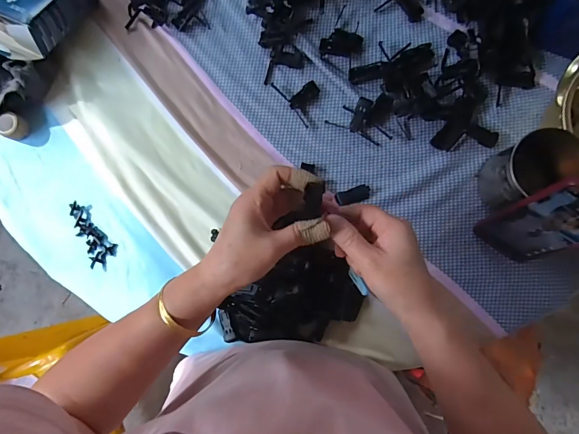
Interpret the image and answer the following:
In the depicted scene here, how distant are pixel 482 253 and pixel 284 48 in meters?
0.408

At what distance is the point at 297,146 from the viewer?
530mm

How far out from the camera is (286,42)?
537 millimetres

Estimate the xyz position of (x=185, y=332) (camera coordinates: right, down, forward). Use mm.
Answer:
(-91, 100, 311)

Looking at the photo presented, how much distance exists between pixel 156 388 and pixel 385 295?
0.387m

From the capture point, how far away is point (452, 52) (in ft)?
1.763

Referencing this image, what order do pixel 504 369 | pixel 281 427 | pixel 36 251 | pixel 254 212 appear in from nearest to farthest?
pixel 281 427
pixel 254 212
pixel 36 251
pixel 504 369

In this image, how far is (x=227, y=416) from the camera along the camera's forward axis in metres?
0.220

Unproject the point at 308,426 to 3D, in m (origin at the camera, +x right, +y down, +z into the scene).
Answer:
(0.011, 0.129, 0.222)

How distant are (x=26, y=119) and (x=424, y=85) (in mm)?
594

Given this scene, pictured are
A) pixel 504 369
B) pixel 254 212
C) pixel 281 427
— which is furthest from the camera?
pixel 504 369

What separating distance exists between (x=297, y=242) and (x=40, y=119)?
0.500 metres

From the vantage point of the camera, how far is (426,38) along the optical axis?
21.26 inches

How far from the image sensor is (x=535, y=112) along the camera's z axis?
1.730 ft

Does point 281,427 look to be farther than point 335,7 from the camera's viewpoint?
No

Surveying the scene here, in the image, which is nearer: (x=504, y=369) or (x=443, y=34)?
(x=443, y=34)

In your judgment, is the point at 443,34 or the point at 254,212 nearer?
the point at 254,212

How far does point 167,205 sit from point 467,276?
437 mm

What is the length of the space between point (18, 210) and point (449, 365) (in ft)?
2.011

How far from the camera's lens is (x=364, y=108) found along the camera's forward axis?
1.673 feet

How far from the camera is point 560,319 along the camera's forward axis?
1.248 metres

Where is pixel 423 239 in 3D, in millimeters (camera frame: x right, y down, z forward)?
(187, 32, 509)

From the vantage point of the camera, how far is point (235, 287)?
0.966ft
